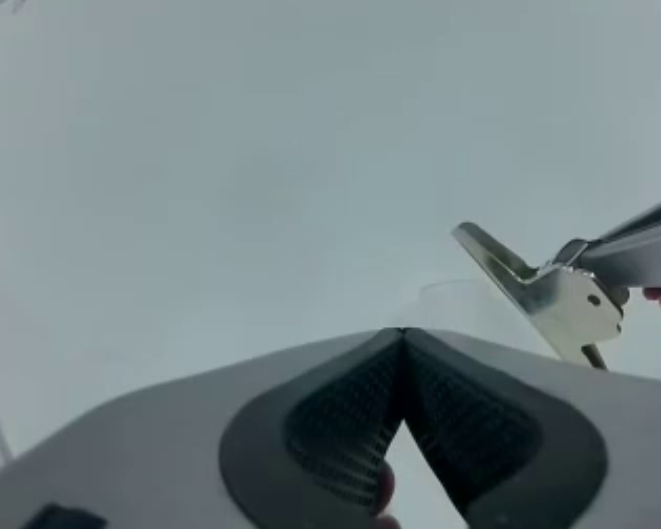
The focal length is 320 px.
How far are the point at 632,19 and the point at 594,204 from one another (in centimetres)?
66.1

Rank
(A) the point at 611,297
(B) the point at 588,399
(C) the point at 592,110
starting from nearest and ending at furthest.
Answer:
(B) the point at 588,399 → (A) the point at 611,297 → (C) the point at 592,110

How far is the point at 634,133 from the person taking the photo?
0.507 metres

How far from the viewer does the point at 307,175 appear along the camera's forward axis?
58.1 centimetres

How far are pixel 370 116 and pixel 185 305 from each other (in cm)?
50.9

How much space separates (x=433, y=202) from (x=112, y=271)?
2.166 ft

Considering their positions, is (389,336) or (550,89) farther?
(550,89)

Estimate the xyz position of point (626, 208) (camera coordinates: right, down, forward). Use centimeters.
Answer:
(67.3, -8.9, 52.6)

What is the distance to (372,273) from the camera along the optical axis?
0.582m

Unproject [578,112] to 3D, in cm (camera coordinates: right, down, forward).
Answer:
(56.3, -32.7, 52.0)

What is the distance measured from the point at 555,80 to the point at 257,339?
0.848 metres

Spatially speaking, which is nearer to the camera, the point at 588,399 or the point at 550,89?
the point at 588,399

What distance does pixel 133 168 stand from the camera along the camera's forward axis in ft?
2.010

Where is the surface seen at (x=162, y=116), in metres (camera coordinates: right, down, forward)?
(-0.367, -0.288, 0.601)

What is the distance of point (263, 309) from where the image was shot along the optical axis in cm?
60.3

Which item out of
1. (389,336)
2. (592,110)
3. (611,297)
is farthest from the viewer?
(592,110)

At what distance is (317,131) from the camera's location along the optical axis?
22.59 inches

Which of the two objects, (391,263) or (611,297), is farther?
(391,263)

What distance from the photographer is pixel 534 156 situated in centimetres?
53.9

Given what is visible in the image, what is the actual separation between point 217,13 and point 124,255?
0.562 m

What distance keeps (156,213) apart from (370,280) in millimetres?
437

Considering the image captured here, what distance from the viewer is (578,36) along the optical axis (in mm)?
501

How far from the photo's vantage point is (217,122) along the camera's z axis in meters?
0.591
